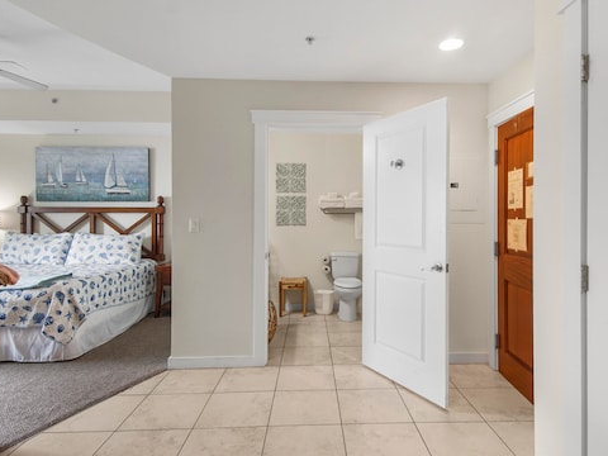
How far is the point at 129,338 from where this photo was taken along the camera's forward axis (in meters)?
3.40

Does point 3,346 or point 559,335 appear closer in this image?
point 559,335

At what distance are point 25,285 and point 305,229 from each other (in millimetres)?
2875

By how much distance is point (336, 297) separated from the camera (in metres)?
4.24

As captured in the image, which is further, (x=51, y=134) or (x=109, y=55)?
(x=51, y=134)

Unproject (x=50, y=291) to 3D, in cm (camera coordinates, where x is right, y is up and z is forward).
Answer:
(-213, -54, 285)

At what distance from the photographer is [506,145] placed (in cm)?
231

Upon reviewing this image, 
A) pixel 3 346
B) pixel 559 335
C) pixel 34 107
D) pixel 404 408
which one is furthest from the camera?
pixel 34 107

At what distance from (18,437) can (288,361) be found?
170 centimetres

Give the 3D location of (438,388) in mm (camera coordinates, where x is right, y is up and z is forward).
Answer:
(883, -1039, 1996)

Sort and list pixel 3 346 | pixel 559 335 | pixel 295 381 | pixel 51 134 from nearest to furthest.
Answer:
1. pixel 559 335
2. pixel 295 381
3. pixel 3 346
4. pixel 51 134

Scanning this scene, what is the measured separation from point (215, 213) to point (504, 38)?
94.6 inches

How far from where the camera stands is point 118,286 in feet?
11.8

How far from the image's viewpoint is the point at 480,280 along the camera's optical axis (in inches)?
99.8

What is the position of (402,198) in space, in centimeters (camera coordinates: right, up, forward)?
(73, 22, 228)

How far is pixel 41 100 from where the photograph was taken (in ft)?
13.0

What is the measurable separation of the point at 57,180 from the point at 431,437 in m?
5.45

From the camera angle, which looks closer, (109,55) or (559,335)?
(559,335)

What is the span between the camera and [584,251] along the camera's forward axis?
3.35 ft

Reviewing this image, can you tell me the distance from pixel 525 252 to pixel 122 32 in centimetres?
300

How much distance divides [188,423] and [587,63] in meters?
2.56

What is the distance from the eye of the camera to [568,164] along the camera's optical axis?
107 centimetres

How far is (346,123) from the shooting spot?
263 centimetres
